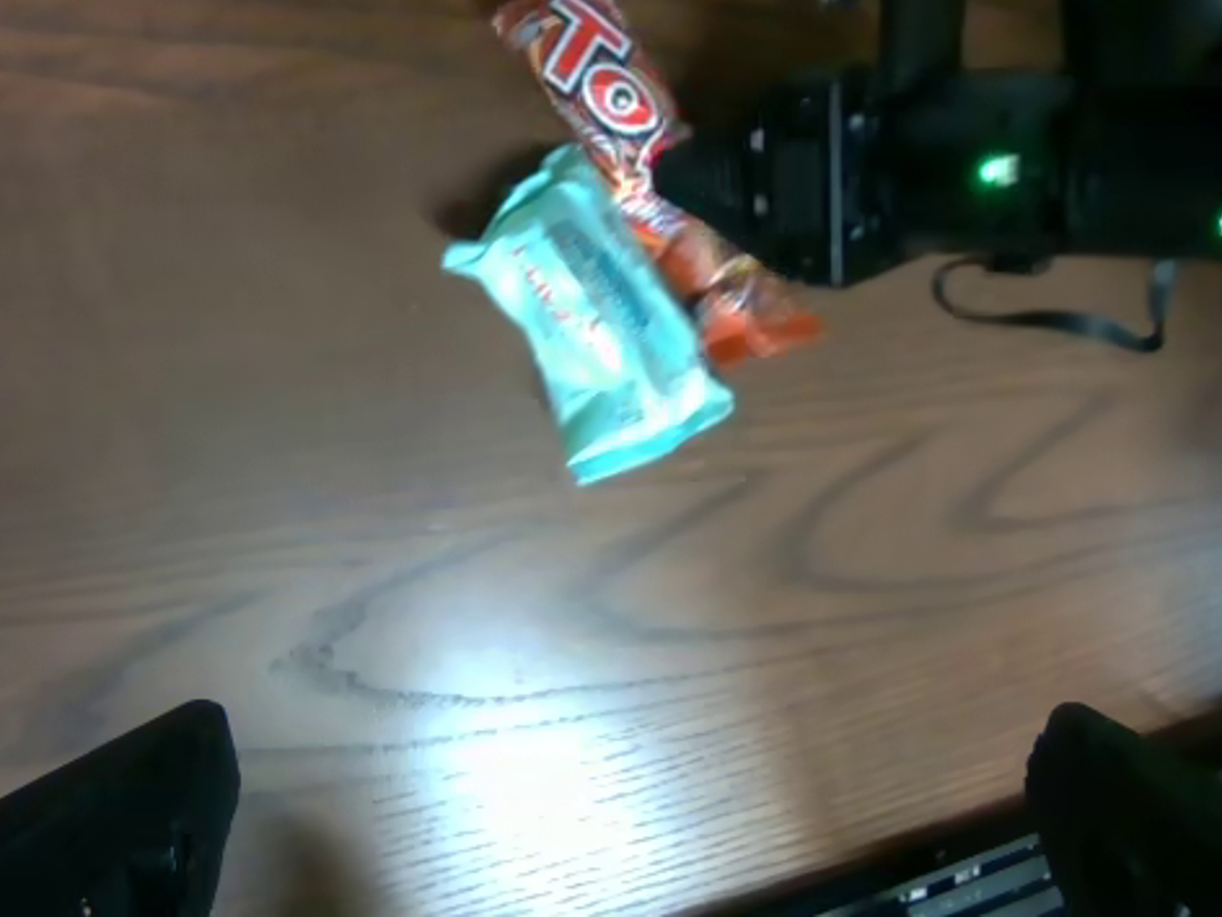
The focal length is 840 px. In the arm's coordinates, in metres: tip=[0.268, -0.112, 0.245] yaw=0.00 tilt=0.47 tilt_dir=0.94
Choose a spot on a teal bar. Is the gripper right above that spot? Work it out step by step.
Teal bar: pixel (609, 317)
Going straight down, the gripper lands at: (446, 484)
Gap right in the image ≈ 0.056 m
Gap up in the image ≈ 0.066 m
Image right, in the arm's axes = (cos(yaw), sin(yaw)) = (cos(0.00), sin(0.00)) = (1.000, 0.000)
Image up, in the arm's axes = (-sin(yaw), cos(yaw)) = (0.000, 1.000)
Move = gap right · image right + gap up · image up = 0.056 · (1.000, 0.000) + 0.066 · (0.000, 1.000) = (0.056, 0.066) m
New position = tip + move = (0.268, -0.112) + (0.056, 0.066) = (0.324, -0.046) m
Length of the move = √(0.056² + 0.066²) = 0.087 m
Lined up (within 0.02 m)? 0.087 ≥ 0.02, so no
